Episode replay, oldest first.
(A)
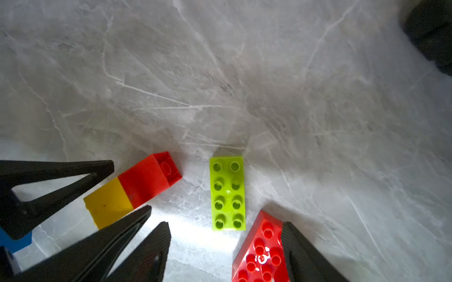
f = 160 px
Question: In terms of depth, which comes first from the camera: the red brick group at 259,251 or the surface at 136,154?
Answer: The red brick group at 259,251

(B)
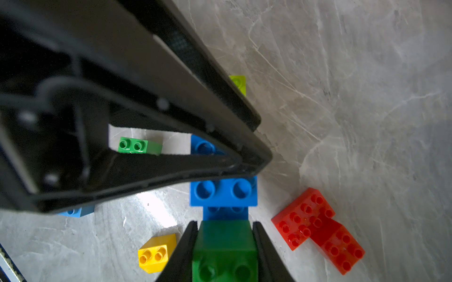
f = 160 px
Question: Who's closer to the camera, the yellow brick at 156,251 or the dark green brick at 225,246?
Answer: The dark green brick

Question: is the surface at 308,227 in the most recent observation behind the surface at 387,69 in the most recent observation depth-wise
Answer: No

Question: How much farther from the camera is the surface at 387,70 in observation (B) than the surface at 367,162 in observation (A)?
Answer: 64 millimetres

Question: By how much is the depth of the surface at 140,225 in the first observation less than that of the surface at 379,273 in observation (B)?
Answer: 58 millimetres

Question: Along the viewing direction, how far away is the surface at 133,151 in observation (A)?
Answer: 173 millimetres

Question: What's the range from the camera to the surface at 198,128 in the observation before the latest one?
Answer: 168 millimetres

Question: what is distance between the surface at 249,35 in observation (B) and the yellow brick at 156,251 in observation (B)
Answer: 280 millimetres

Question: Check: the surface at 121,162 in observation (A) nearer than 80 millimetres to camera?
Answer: No

